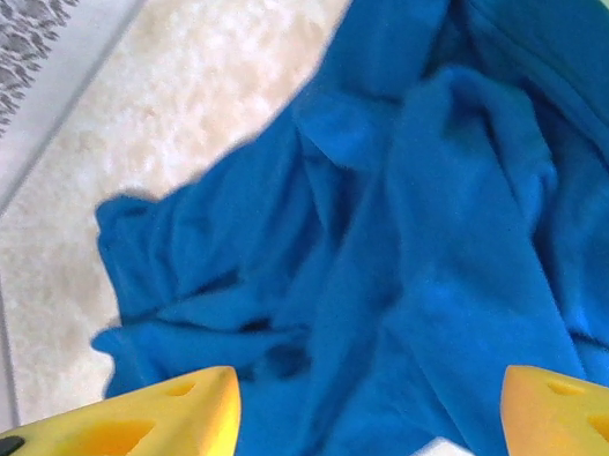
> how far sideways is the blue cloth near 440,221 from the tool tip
right: 4 cm
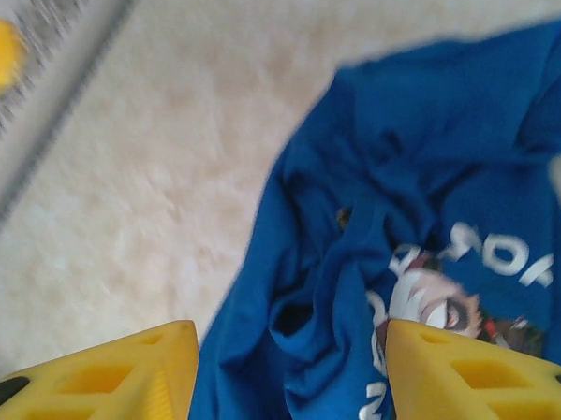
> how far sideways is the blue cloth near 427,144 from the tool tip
right: 11 cm
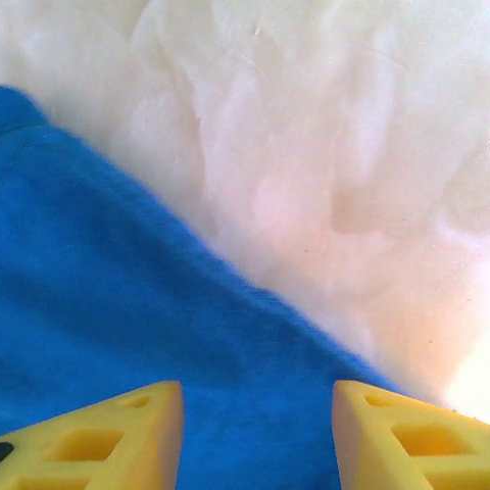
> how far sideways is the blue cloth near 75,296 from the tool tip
left: 5 cm
